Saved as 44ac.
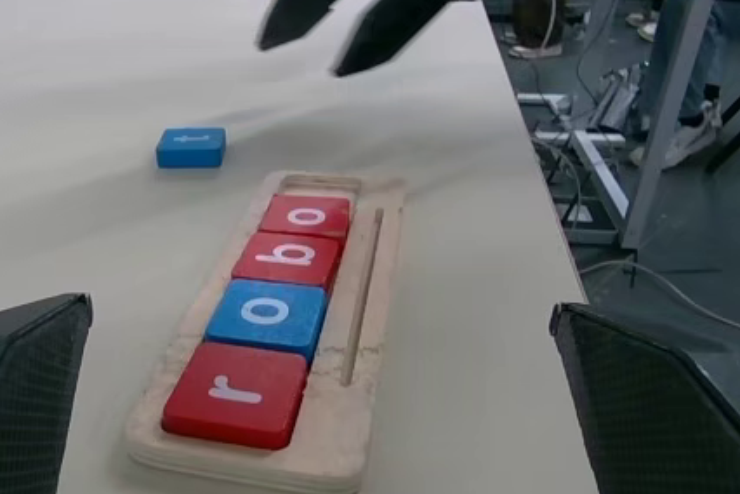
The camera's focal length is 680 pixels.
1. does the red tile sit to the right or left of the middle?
left
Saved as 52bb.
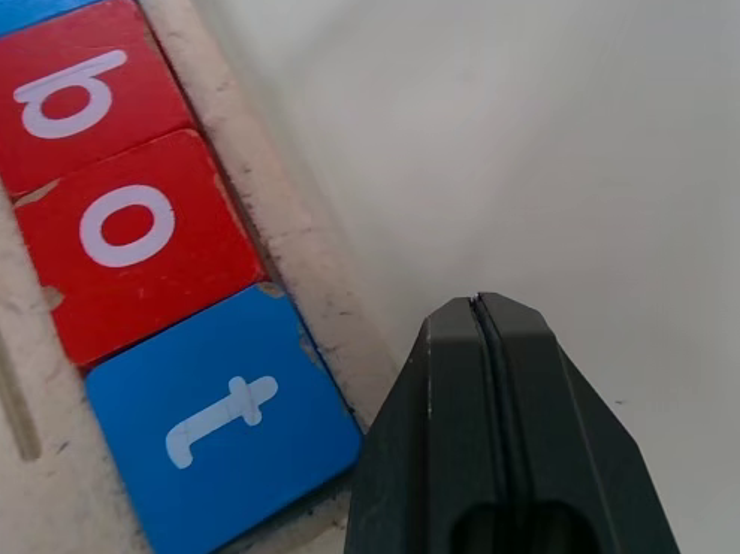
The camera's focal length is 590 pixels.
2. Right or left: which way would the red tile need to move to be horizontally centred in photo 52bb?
right
